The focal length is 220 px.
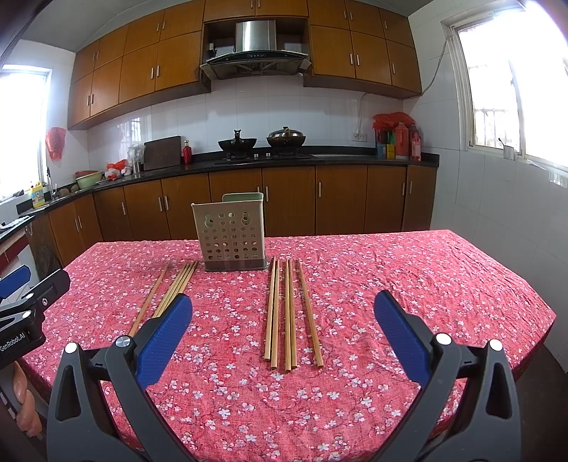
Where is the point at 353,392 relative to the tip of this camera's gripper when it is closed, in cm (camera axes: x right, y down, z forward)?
(7.5, 14.0, 5.4)

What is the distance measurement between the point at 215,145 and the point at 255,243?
179.9 cm

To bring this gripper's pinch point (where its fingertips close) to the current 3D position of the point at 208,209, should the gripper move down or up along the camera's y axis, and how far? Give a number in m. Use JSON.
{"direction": "up", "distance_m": 0.075}

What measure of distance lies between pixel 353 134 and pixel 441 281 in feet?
6.513

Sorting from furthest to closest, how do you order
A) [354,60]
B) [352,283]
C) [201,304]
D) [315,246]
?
[354,60] > [315,246] > [352,283] > [201,304]

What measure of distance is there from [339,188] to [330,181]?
9.4 cm

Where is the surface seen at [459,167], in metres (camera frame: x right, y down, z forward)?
(1.442, -0.518, 1.306)

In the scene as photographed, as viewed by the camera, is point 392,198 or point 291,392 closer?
point 291,392

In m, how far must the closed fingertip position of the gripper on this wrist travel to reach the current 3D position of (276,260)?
0.342

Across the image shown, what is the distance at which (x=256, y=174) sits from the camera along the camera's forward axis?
1.496 metres

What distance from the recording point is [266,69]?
5.083 feet

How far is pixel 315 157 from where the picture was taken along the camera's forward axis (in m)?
1.653

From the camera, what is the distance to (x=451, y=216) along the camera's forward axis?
1484 mm

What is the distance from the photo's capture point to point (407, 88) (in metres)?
1.491

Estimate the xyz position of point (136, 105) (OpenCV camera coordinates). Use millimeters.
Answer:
(-1406, -1206, 1490)

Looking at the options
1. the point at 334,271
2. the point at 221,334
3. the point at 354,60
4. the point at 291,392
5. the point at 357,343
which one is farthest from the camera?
the point at 354,60

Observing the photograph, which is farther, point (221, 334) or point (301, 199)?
point (301, 199)

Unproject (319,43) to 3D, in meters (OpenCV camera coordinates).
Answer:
(0.299, -1.564, 1.318)

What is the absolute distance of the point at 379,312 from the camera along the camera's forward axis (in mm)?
101

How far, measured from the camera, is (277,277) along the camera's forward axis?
1.327 feet

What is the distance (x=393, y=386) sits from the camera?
17.9 cm

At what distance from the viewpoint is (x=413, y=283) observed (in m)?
0.359

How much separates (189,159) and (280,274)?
1837mm

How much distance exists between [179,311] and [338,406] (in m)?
0.194

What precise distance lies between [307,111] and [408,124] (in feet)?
3.248

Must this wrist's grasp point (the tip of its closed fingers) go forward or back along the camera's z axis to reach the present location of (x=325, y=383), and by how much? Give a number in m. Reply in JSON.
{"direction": "forward", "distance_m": 0.070}

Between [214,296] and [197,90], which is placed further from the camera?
[197,90]
